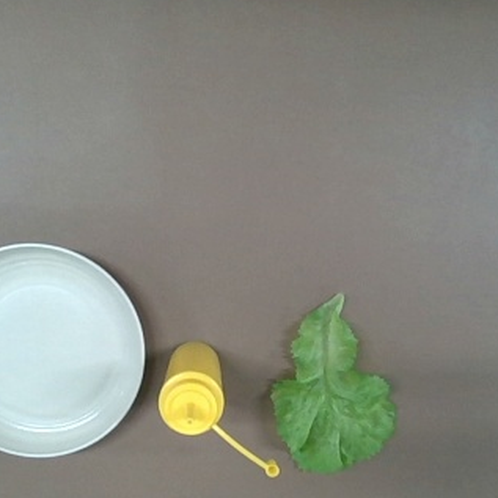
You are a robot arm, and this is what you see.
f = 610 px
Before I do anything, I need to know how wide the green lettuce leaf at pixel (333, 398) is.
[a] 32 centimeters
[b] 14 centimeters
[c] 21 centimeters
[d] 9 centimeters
d
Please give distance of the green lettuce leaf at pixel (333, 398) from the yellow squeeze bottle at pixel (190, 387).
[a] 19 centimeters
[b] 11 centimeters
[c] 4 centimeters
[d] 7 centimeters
a
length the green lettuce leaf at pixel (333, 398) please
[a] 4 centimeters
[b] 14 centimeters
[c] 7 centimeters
b
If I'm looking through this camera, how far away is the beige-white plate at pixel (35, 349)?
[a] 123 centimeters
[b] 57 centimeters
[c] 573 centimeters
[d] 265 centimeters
b
